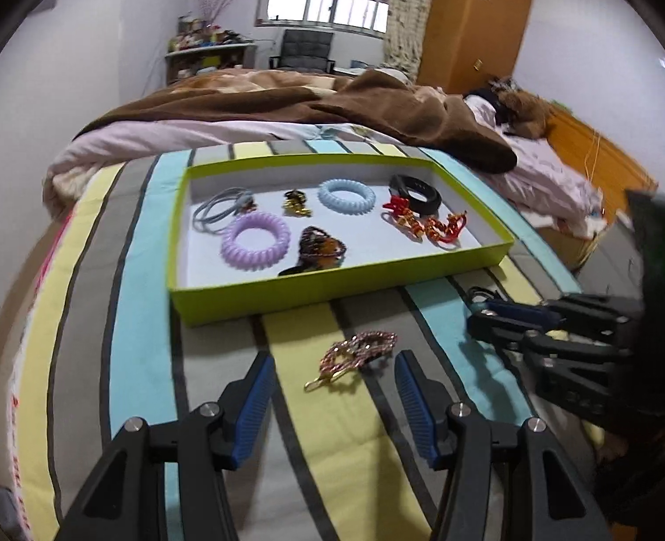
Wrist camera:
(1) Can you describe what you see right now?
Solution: My gripper is over a striped cloth in a bedroom, with a shiny pink hair clip in front of a shallow tray of hair ties and clips.
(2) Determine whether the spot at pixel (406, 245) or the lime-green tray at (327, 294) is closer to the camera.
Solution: The lime-green tray at (327, 294).
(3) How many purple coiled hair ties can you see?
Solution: There is one purple coiled hair tie.
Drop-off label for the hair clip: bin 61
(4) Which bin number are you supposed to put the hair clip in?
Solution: Bin 61.
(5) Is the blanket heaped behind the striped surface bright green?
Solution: No, it's brown.
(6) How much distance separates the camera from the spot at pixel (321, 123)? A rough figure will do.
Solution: Approximately 22 inches.
